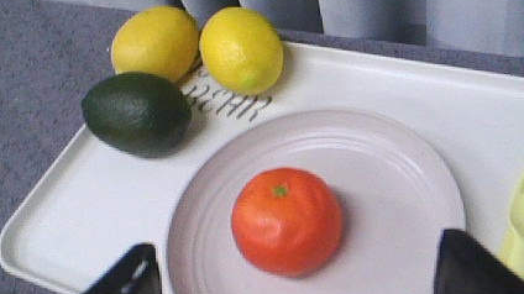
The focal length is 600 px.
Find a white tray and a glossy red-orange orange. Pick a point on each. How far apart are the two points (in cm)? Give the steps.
White tray: at (103, 200), depth ~ 48.3 cm
Glossy red-orange orange: at (287, 219), depth ~ 36.3 cm
Gap in the image plane ~ 14.9 cm
Depth gap = 48.3 - 36.3 = 12.0 cm
Straight-line distance = sqrt(gap in the image plane**2 + depth gap**2) = sqrt(14.9**2 + 12.0**2) = 19.1 cm
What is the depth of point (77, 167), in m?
0.513
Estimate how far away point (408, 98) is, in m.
0.476
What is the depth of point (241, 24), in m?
0.486
